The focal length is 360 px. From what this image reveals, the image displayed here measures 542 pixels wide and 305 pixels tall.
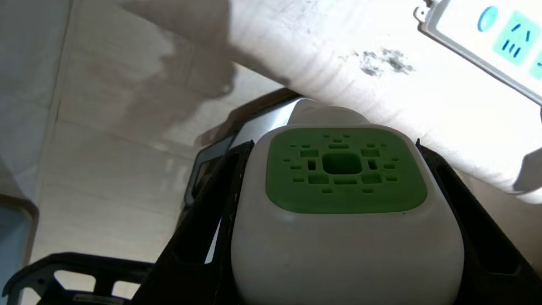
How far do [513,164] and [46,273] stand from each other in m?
0.453

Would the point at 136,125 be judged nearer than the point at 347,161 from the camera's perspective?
No

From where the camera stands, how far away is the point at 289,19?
0.281 meters

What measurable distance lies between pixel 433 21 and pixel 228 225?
25.8 centimetres

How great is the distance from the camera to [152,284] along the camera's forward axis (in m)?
0.072

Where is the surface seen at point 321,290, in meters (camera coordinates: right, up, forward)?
(0.010, -0.026, 0.067)

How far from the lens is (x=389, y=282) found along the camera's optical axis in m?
0.066

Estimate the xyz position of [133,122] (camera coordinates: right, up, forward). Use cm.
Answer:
(-38.5, 8.4, 106.7)

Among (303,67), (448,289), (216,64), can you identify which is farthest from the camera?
(216,64)

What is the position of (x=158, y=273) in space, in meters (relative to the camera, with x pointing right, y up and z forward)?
(-0.022, -0.024, 0.074)

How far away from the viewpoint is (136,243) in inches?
46.80

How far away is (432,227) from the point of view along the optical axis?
70 millimetres

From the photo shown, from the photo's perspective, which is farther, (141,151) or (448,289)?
(141,151)

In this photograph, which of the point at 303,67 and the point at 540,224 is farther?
the point at 540,224

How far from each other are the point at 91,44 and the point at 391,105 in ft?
3.004

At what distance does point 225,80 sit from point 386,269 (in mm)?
1004

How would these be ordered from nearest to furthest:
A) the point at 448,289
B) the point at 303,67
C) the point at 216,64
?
the point at 448,289 < the point at 303,67 < the point at 216,64

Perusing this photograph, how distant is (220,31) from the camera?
0.281 meters

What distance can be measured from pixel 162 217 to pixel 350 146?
45.36 inches

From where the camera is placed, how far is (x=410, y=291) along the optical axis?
0.219ft

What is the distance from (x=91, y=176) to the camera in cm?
111.6

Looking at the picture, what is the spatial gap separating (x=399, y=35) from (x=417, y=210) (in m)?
0.255

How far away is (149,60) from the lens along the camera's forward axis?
100.9cm
